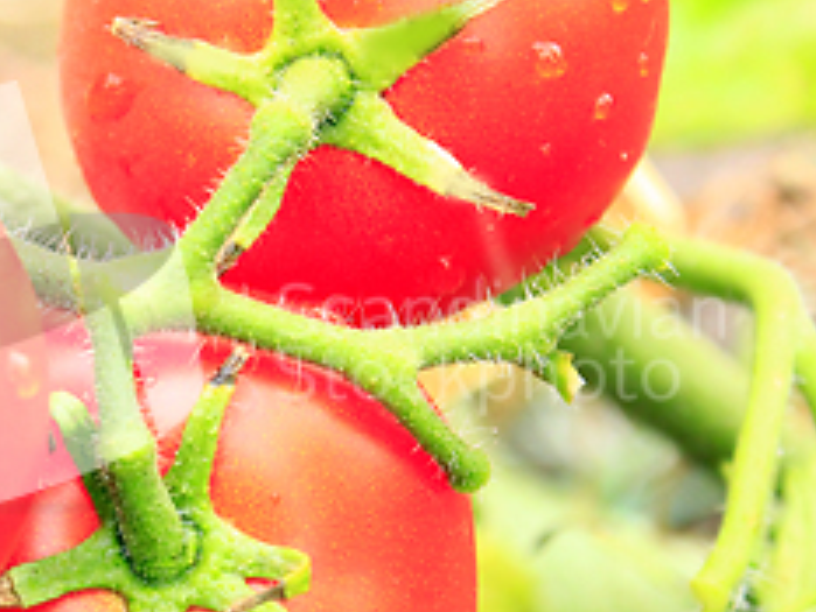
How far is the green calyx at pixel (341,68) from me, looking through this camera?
About 21.1 cm.

